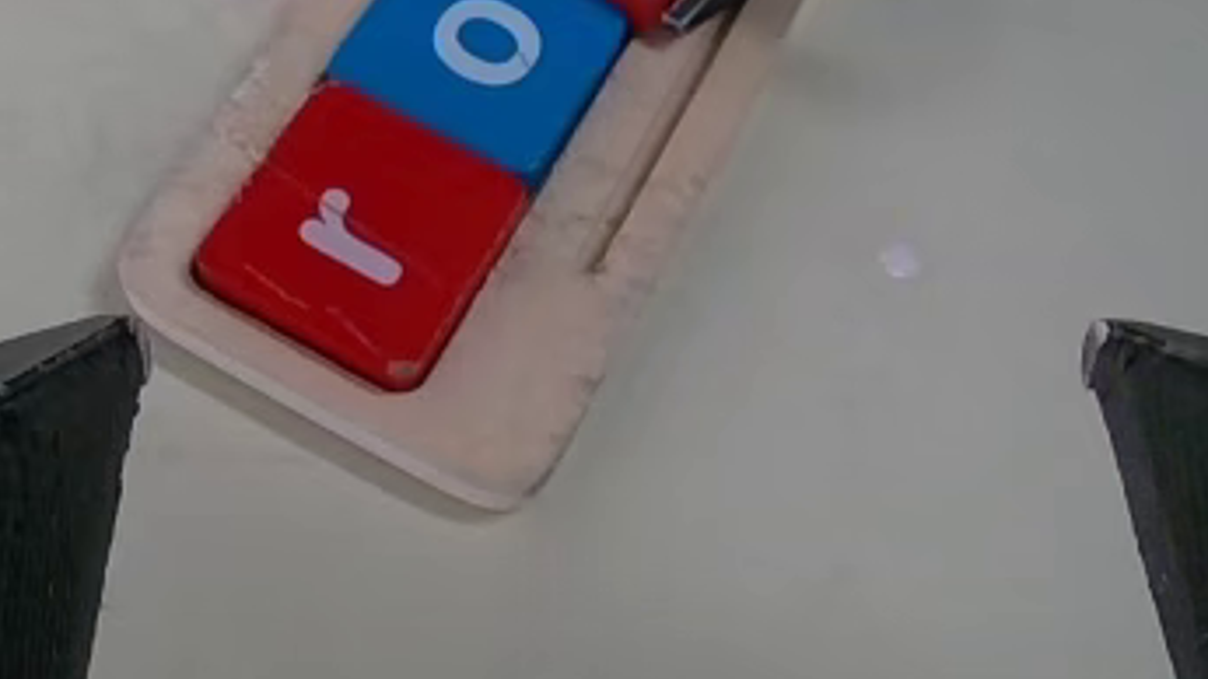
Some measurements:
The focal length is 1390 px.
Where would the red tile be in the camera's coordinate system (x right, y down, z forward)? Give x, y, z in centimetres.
(-1.6, -0.4, 17.4)
